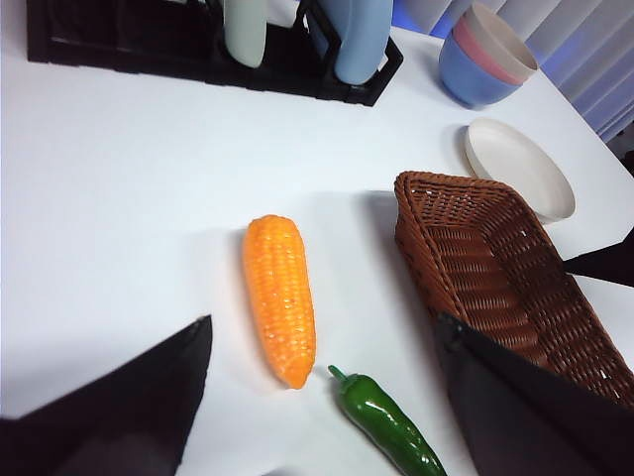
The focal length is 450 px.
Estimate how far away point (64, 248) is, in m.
0.320
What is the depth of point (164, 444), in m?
0.100
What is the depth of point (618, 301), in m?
0.617
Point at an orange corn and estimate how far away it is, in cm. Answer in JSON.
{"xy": [275, 272], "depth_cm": 33.2}
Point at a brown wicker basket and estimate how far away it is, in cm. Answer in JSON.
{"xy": [482, 260], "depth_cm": 49.6}
